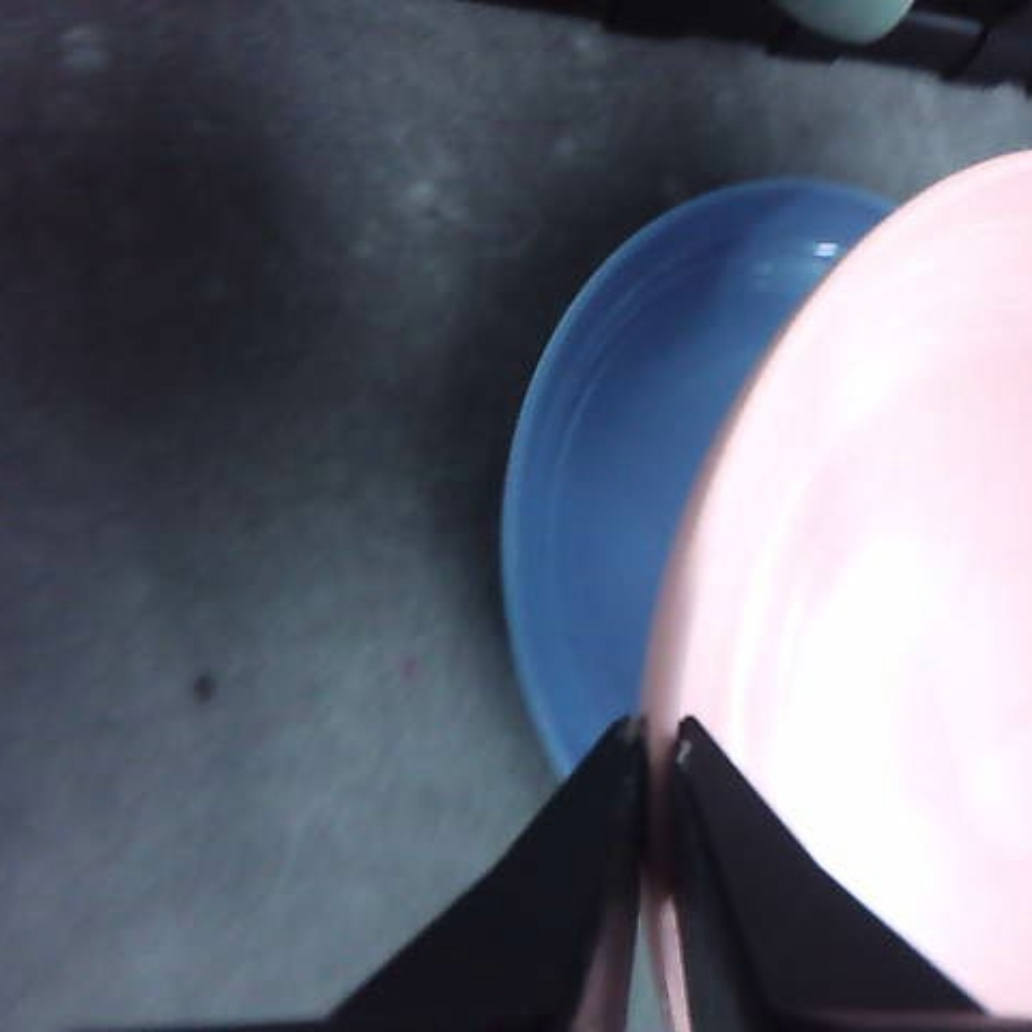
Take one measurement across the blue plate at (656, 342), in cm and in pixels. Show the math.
Actual size ~ 14.3 cm
Edge pixels: (518, 671), (766, 182)
Size in pixels = sqrt((766 - 518)**2 + (671 - 182)**2) = 548 px
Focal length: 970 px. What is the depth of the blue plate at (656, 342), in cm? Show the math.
Distance from the camera = focal length * actual size / size in pixels = 970 * 14.3 / 548 = 25.3 cm
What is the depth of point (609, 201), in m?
0.270
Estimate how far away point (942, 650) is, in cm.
15.8
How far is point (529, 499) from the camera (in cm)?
23.3
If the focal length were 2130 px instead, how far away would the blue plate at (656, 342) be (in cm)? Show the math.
Distance from the camera = focal length * actual size / size in pixels = 2130 * 14.3 / 548 = 55.6 cm
